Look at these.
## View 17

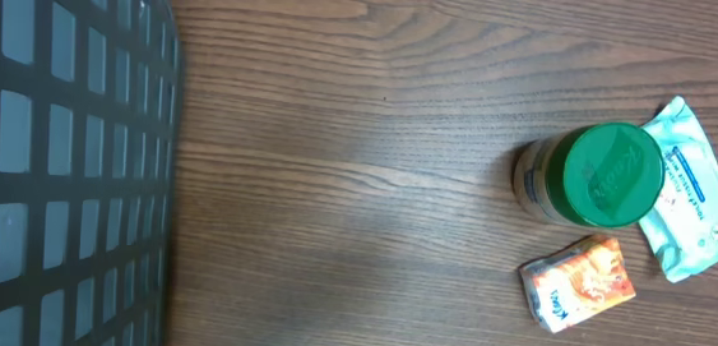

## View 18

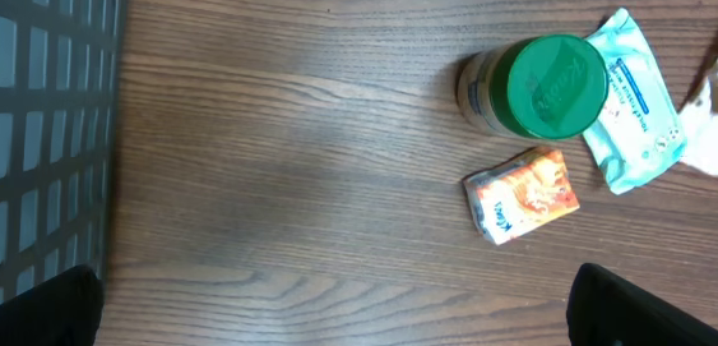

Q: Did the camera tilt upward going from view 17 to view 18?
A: no
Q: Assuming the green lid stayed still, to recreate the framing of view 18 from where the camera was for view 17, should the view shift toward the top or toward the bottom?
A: toward the bottom
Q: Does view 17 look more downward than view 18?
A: no
